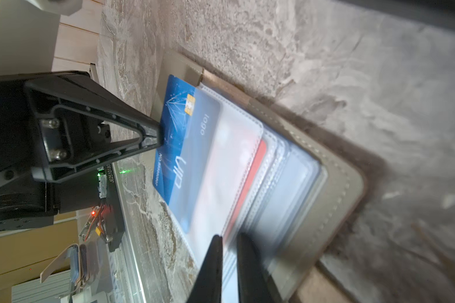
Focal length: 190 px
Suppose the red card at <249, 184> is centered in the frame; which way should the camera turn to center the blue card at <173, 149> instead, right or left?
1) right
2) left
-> 2) left
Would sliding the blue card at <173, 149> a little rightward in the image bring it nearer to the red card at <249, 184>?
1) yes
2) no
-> 1) yes
